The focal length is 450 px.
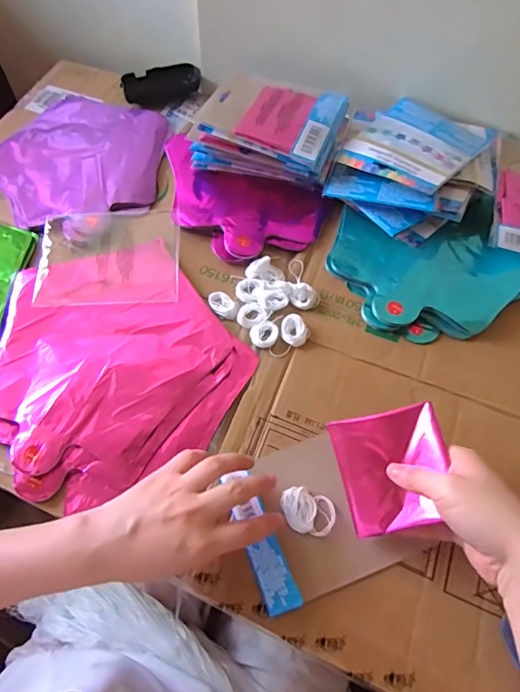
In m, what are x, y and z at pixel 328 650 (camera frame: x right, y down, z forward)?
(0.049, 0.230, 0.365)

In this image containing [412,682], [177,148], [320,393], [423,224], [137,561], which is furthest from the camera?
[177,148]

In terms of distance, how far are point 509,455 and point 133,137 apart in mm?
566

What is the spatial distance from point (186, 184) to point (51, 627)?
53.4 centimetres

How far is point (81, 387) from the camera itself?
416 mm

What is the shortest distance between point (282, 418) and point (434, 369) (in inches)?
6.14

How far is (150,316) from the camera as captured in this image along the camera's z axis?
45.8 centimetres

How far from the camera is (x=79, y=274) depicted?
47.5 centimetres

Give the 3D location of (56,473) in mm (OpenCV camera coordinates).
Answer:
(-183, 113, 389)

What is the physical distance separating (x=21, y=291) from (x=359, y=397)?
37.1 cm

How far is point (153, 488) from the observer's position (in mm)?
342

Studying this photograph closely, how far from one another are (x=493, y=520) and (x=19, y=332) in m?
0.434

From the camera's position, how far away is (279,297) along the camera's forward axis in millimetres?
478

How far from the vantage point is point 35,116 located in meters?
0.612

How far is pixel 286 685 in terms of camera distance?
469 mm

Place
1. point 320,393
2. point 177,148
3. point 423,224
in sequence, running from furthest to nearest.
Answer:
point 177,148
point 423,224
point 320,393

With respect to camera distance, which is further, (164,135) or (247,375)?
(164,135)

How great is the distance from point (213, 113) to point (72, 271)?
250 millimetres

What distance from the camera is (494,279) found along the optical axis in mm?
507

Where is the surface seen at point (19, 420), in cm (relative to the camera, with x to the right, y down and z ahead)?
(-22.2, 6.8, 39.5)

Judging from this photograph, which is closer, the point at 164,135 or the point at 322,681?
the point at 322,681

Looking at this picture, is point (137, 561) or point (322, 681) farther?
point (322, 681)

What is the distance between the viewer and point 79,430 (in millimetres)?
399
